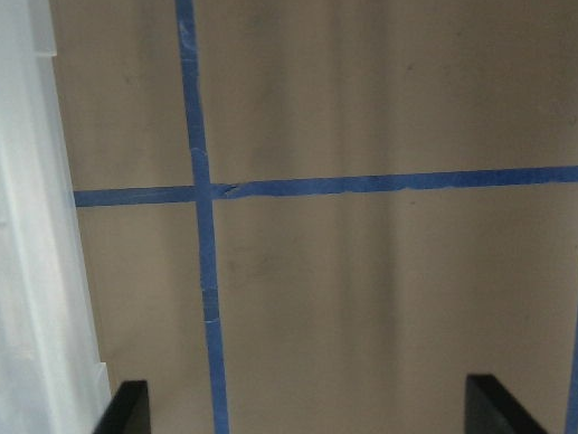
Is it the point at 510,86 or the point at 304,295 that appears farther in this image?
the point at 304,295

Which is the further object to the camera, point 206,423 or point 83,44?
point 206,423

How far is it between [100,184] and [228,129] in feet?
0.278

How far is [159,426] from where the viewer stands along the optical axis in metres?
0.356

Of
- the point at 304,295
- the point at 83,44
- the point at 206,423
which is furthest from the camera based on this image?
the point at 206,423

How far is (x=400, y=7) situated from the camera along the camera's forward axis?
288 mm

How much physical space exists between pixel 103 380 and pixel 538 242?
293 millimetres

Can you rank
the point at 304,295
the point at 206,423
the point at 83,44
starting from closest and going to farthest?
the point at 83,44 < the point at 304,295 < the point at 206,423

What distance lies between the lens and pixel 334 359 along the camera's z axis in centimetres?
34.7

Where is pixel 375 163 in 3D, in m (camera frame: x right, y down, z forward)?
(0.051, -0.032, 0.312)

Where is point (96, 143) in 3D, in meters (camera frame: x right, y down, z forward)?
(-0.114, -0.043, 0.302)

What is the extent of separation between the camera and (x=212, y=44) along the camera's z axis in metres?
0.289

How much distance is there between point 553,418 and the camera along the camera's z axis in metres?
0.366

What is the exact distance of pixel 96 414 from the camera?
1.134 feet

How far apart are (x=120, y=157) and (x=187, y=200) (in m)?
0.047

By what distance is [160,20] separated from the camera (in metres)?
0.284

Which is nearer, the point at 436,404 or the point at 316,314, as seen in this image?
the point at 316,314

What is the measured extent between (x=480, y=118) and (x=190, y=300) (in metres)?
0.208

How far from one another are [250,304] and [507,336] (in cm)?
16.8

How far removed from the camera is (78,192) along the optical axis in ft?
1.015

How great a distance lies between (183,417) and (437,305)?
18.5 centimetres

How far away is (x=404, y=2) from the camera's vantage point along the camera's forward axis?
288 mm

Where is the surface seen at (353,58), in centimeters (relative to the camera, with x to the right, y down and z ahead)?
(3.7, -9.0, 29.5)
